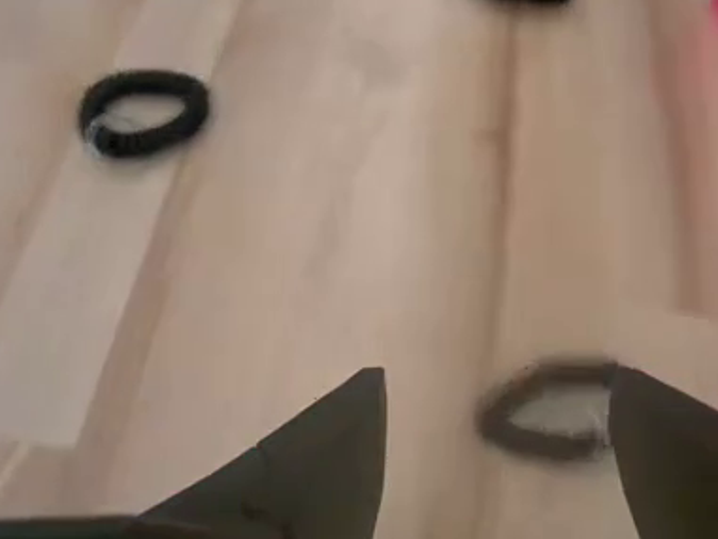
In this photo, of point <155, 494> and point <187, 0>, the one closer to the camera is point <155, 494>.
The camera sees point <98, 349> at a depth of 23.3 centimeters.
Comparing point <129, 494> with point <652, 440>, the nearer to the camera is point <652, 440>.
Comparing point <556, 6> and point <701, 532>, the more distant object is point <556, 6>.
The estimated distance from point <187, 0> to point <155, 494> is 23.0 centimeters.
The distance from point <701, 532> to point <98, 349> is 21.2 centimeters.
